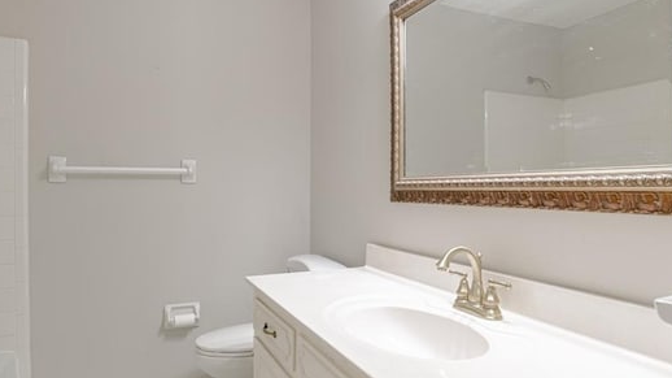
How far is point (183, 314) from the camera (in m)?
2.096
